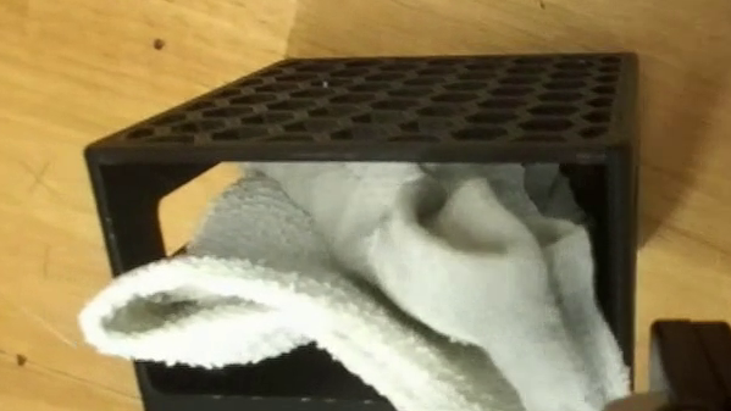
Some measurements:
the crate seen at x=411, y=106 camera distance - 258mm.
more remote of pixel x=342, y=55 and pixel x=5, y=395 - Pixel x=5, y=395.
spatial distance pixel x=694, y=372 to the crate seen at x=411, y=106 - 143mm.
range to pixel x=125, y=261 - 245mm.
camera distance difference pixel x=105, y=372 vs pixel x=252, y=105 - 163mm.
